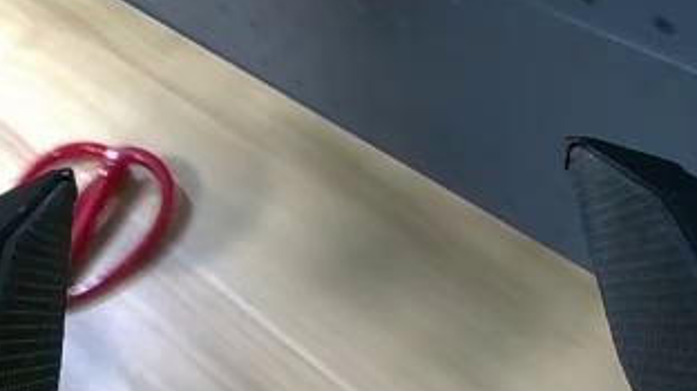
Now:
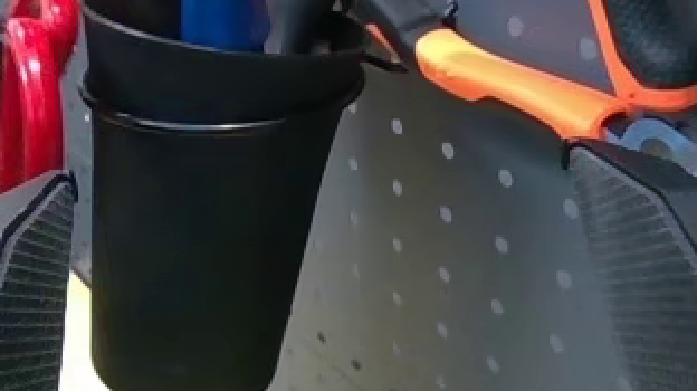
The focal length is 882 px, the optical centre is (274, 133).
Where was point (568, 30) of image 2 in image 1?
out of view
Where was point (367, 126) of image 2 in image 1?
out of view
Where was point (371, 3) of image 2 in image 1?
out of view
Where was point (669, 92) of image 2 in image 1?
out of view
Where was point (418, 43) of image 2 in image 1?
out of view
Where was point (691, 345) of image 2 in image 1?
on the gripper
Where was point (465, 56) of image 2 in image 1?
out of view
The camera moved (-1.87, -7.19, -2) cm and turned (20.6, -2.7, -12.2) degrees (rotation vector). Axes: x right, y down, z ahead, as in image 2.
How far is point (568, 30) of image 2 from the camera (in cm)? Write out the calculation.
Same point in image 1: out of view, so can't triangulate
Estimated depth ≈ 22.0 cm
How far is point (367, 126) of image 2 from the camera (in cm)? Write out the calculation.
Same point in image 1: out of view, so can't triangulate
Estimated depth ≈ 30.4 cm
